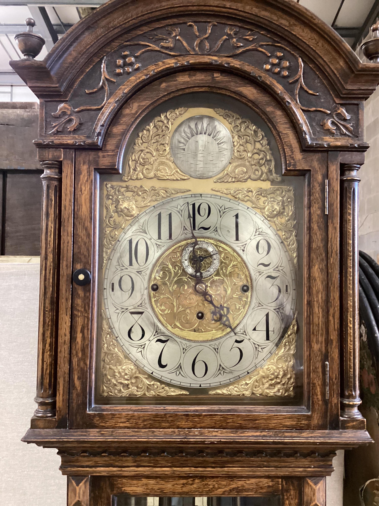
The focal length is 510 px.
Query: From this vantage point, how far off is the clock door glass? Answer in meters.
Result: 0.861 meters, roughly.
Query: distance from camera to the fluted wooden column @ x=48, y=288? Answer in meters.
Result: It's about 0.832 meters away.
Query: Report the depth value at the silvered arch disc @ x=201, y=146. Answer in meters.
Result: Looks like 0.863 meters.
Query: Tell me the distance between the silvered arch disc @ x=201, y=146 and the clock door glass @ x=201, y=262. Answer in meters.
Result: Around 0.195 meters.
